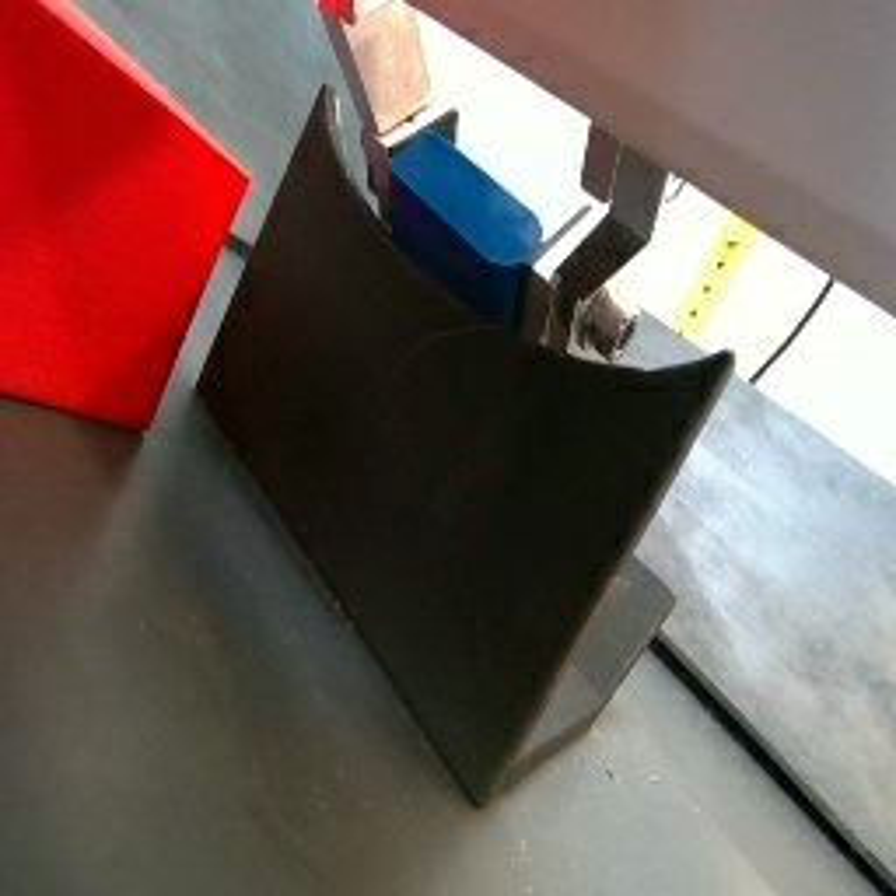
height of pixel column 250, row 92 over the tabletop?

7.7 cm

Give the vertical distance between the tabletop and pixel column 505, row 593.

2.6 cm

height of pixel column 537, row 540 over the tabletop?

3.6 cm

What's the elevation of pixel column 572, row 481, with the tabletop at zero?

4.6 cm

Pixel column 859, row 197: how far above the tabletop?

8.4 cm

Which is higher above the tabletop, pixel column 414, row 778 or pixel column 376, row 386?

pixel column 376, row 386

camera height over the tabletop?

5.3 cm

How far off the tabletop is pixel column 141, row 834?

0.0 cm

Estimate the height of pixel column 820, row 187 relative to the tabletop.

8.4 cm

